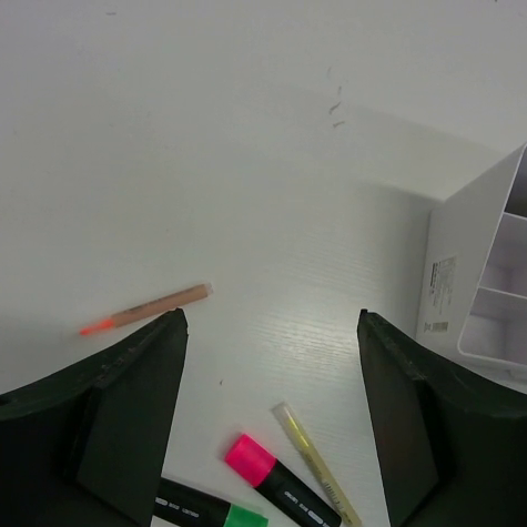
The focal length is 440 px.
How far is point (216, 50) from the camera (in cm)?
40.9
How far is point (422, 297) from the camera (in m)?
0.395
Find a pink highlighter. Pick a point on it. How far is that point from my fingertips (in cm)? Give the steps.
Where the fingertips would meet: pixel (270, 321), depth ≈ 14.9 cm
Pink highlighter: pixel (270, 477), depth ≈ 32.8 cm
Forward = object depth − fingertip depth = 32.8 − 14.9 = 17.9 cm
Right of the fingertips ≈ -0.9 cm
Down from the fingertips ≈ 14.2 cm
Total distance = √(forward² + right² + down²) = √(17.9² + (-0.9)² + 14.2²) = 22.9 cm
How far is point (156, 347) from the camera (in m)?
0.118
